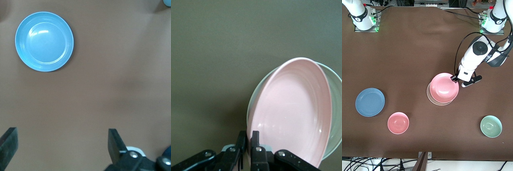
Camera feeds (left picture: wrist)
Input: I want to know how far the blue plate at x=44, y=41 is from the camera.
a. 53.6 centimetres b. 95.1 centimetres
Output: a
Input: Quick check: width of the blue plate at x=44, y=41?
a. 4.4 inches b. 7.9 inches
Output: b
